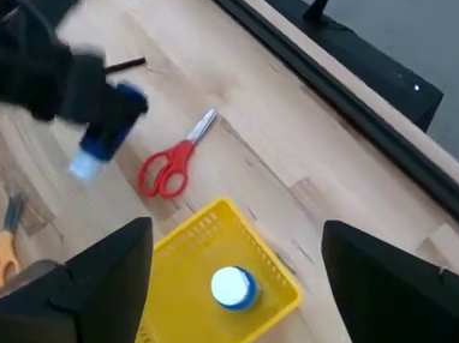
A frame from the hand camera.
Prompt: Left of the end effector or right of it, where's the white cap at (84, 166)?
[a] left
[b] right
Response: a

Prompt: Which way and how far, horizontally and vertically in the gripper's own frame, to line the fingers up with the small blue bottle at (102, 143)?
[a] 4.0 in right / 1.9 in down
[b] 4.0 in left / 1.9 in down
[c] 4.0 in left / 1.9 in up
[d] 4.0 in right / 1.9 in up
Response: b

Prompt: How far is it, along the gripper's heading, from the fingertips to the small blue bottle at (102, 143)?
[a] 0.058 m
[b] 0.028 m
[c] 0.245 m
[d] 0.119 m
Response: c

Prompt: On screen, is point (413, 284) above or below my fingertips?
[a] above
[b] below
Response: b

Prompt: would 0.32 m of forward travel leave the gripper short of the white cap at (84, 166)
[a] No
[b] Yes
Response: a

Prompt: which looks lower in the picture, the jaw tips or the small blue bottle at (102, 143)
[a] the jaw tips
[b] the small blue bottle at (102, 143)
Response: a

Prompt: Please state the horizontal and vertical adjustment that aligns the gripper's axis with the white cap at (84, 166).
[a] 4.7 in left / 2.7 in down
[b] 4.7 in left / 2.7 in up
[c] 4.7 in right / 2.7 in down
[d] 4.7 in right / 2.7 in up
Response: a

